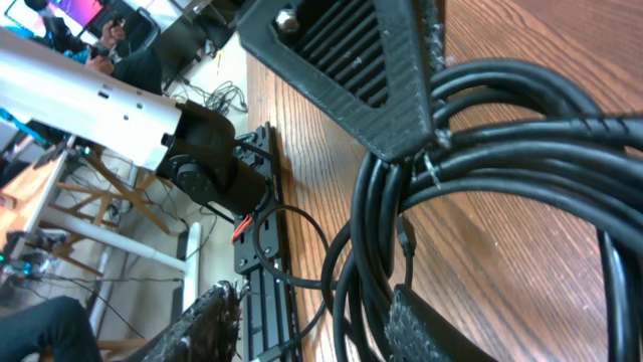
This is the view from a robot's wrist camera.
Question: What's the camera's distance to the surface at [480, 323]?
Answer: Roughly 24.9 centimetres

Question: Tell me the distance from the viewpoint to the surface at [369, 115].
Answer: Roughly 8.8 centimetres

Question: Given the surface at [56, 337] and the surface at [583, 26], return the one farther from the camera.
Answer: The surface at [56, 337]

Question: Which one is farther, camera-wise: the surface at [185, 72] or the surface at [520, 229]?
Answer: The surface at [185, 72]

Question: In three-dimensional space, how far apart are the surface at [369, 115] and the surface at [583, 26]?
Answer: Roughly 37.5 centimetres

